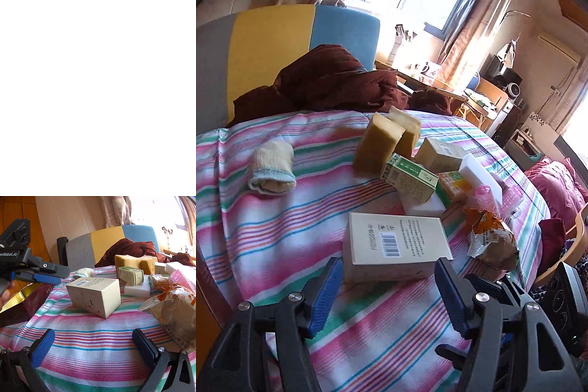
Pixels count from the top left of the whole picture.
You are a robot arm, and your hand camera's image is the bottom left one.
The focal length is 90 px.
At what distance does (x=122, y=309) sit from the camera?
162 millimetres

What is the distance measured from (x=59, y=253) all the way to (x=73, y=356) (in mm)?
1387

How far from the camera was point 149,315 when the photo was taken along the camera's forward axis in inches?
5.25

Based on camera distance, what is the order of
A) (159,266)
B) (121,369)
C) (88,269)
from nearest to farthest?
(121,369) → (159,266) → (88,269)

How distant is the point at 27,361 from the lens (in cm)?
4.0

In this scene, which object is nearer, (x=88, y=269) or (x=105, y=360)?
(x=105, y=360)

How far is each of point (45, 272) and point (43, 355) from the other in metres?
0.104

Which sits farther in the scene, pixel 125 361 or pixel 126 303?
pixel 126 303

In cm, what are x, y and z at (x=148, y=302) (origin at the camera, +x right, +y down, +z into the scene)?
(6.8, 1.0, 11.1)

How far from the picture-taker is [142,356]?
0.070 m

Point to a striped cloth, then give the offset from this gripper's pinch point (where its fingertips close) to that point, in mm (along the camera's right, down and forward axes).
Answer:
(93,340), offset (0, 15, -13)

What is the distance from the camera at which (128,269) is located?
209 millimetres

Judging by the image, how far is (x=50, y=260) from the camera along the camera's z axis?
1451mm

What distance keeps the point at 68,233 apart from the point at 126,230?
34.39 inches

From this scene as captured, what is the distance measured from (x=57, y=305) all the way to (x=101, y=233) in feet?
3.310

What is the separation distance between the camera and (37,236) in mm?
1091

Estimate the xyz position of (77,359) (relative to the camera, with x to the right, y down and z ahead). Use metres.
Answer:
(-0.024, 0.078, 0.090)

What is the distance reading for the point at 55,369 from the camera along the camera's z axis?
0.078 m
